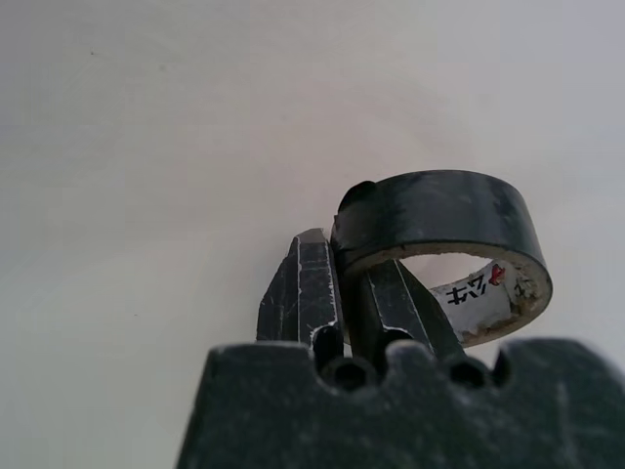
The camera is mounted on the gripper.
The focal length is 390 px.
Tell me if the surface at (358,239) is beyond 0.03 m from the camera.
yep
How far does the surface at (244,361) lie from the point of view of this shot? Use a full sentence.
From where the picture was taken, the surface at (244,361) is about 0.058 m away.
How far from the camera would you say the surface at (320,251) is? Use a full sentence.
Along the camera's viewing axis, the surface at (320,251) is 0.079 m out.
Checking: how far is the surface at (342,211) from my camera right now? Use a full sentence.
Relative to the camera, the surface at (342,211) sits at a depth of 0.087 m.
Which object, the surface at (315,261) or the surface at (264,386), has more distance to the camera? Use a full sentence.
Between the surface at (315,261) and the surface at (264,386), the one lying at greater depth is the surface at (315,261).
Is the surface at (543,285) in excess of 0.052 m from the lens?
yep
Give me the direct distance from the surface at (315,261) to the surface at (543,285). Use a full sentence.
The distance separating the surface at (315,261) and the surface at (543,285) is roughly 0.048 m.
